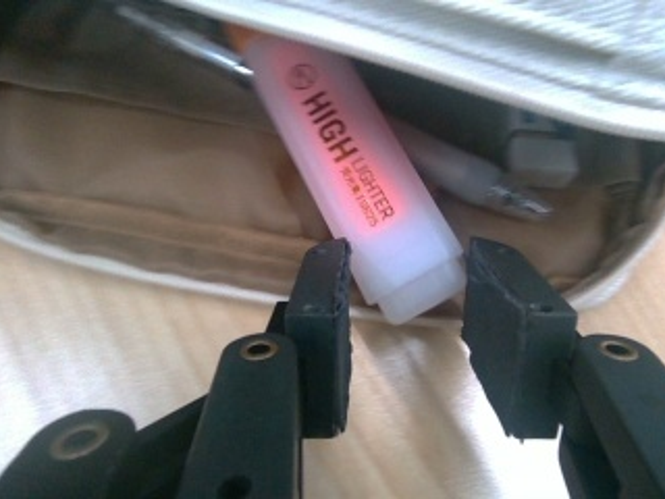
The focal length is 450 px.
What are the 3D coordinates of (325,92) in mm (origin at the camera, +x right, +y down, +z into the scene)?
(-1, -34, 99)

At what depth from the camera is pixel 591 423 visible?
61 mm

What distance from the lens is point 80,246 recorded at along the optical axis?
0.125 meters

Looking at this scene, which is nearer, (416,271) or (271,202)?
(416,271)

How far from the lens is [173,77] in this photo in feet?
0.466

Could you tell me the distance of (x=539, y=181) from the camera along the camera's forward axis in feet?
0.407

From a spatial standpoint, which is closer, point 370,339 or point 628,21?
point 628,21

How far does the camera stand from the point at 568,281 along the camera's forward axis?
11.4cm

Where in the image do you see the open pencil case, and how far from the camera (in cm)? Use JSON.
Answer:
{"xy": [119, 169], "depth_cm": 13.5}

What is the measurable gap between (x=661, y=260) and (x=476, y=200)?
6.1 cm

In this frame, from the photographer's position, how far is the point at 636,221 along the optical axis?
0.113 m

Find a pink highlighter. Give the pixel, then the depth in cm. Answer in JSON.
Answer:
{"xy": [354, 171], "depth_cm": 9.6}

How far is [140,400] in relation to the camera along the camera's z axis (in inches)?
4.76

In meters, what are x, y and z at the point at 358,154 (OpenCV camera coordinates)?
(0.006, -0.020, 0.096)

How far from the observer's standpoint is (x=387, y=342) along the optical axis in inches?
4.81

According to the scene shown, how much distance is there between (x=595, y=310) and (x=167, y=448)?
0.370 feet

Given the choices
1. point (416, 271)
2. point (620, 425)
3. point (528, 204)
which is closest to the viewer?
point (620, 425)

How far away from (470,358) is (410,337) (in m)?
0.033
